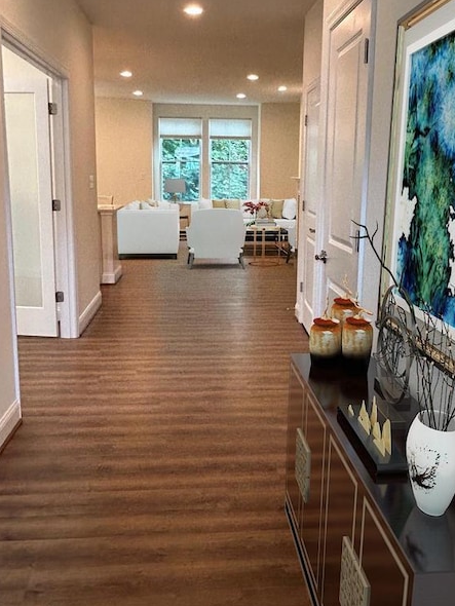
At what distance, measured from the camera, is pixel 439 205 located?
61.9 inches

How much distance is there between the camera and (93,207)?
19.9 feet

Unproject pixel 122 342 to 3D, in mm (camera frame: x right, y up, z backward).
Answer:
(-860, -326, -4869)

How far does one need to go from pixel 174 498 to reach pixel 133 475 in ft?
0.95

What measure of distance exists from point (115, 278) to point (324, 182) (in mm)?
4664

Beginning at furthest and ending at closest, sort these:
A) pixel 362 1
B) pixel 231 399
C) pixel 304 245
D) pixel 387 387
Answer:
pixel 304 245 → pixel 231 399 → pixel 362 1 → pixel 387 387

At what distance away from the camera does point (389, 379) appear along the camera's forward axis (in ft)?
5.59

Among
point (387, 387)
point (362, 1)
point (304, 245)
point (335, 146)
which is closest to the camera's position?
point (387, 387)

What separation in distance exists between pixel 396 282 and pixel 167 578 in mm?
1280

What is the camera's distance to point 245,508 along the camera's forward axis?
244 centimetres

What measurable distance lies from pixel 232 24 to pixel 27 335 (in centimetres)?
344

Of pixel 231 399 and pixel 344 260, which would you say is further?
pixel 231 399

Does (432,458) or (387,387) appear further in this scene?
(387,387)

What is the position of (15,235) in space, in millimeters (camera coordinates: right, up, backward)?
(-1714, 548, -4826)

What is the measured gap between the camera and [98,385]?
12.7 ft

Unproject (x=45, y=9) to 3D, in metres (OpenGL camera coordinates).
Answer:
(-1.23, 2.00, -4.00)

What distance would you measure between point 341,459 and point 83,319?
13.5 ft

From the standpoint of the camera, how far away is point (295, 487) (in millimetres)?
2154

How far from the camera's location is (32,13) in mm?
3684

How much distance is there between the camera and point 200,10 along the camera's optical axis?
5.09 m

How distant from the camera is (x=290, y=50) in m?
6.63

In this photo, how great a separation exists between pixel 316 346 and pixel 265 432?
125 centimetres

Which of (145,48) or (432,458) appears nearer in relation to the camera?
(432,458)
